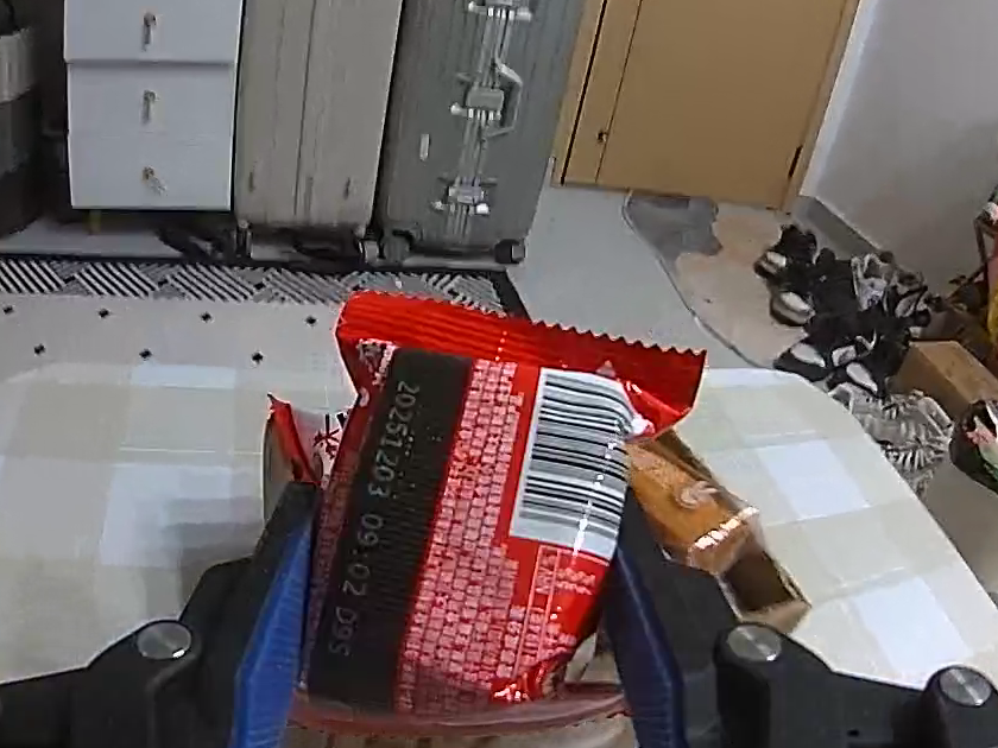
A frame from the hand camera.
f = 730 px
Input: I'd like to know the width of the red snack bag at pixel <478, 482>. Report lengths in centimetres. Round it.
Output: 4 cm
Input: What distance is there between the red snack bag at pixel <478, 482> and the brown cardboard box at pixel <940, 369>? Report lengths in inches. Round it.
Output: 80 in
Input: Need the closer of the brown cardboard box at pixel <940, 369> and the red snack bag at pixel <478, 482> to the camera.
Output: the red snack bag
